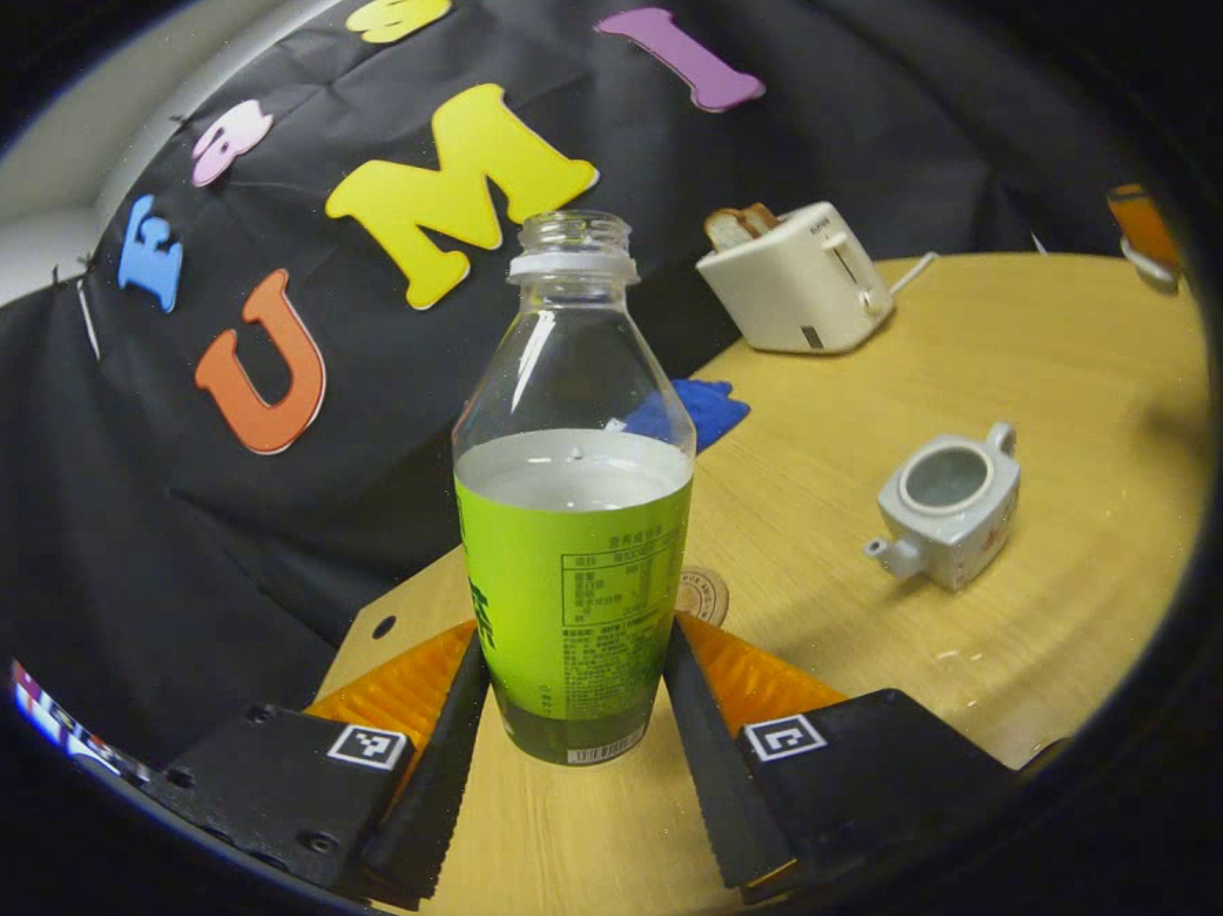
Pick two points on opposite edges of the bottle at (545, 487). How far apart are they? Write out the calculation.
True size ≈ 5.1 cm
Edges: (456, 487), (689, 487)
Apparent size = 689 − 456 = 233 px
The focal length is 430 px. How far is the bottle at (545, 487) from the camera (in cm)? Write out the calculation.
Depth = focal length × true size ÷ apparent size = 430 × 5.1 ÷ 233 = 9.4 cm
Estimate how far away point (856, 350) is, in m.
0.400
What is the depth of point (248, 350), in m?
0.563
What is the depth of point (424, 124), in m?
0.441
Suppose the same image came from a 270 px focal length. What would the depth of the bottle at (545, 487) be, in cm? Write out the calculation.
Depth = focal length × true size ÷ apparent size = 270 × 5.1 ÷ 233 = 5.9 cm
